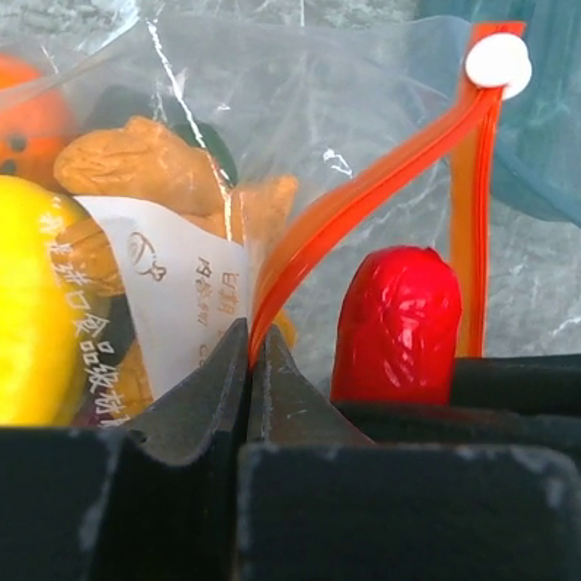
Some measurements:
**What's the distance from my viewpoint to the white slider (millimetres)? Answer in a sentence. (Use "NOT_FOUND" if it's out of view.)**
It's 145 millimeters away.

